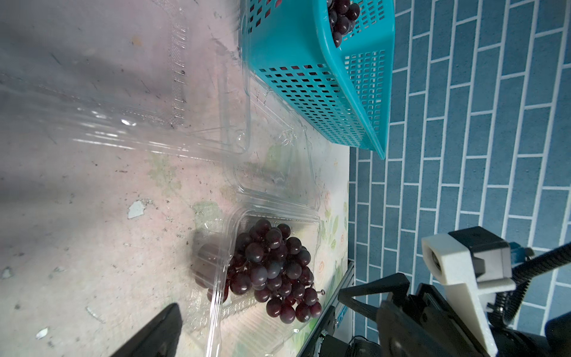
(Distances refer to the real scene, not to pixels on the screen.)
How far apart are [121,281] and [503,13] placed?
29.49 inches

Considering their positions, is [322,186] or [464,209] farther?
[464,209]

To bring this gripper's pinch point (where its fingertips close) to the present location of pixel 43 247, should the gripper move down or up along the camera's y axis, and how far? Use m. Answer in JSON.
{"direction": "up", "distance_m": 0.023}

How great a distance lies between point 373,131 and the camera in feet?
0.90

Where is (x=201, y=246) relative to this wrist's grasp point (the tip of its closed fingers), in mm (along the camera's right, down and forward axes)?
(-71, -3, 88)

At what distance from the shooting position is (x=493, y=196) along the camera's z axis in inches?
18.11

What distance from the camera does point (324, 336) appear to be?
0.43 meters

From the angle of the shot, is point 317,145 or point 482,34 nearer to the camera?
point 317,145

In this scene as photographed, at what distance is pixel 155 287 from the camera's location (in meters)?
0.15

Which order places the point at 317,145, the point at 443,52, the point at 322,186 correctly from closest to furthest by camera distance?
the point at 317,145
the point at 322,186
the point at 443,52

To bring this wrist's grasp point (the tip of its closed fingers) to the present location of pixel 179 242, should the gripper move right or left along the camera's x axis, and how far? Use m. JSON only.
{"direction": "left", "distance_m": 0.083}

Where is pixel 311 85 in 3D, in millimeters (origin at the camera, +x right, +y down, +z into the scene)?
(33, -102, 207)

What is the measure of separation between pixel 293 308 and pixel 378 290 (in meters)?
0.10

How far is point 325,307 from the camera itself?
468 mm

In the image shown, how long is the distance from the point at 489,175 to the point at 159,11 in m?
0.66

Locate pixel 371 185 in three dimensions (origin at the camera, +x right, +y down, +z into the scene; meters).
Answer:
(0.280, -0.015, 0.610)

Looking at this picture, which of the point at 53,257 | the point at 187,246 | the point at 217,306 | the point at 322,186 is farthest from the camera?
the point at 322,186

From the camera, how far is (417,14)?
0.49 m

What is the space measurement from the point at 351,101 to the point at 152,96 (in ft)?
0.55

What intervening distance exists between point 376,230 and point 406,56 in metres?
0.45

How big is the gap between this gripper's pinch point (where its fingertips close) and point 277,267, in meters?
0.10

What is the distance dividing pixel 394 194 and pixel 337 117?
415mm

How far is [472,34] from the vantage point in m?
0.44

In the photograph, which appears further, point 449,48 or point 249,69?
point 449,48

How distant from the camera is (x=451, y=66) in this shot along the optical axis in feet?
1.53

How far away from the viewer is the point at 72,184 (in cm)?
11.3

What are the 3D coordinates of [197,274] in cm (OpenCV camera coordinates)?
(-7.4, 7.1, 18.1)
